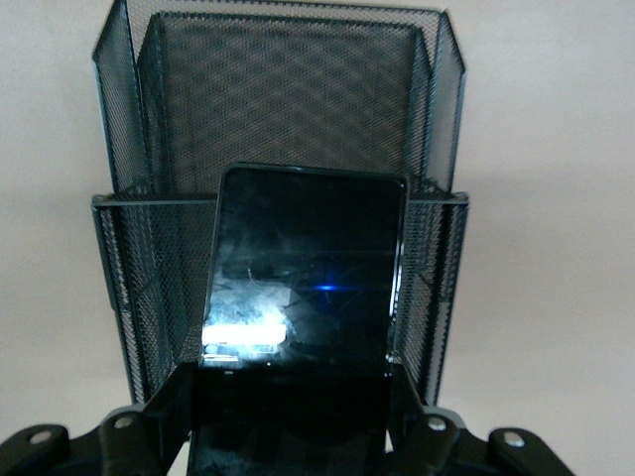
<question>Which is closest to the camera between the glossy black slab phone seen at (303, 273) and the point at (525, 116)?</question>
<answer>The glossy black slab phone seen at (303, 273).</answer>
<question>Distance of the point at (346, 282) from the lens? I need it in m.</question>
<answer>Approximately 0.145 metres.</answer>
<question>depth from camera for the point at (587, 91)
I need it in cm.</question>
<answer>Approximately 39.7 centimetres.</answer>
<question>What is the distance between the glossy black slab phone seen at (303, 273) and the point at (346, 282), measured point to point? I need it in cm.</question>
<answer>Approximately 1.7 centimetres.</answer>
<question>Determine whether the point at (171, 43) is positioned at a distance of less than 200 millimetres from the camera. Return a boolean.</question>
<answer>False</answer>
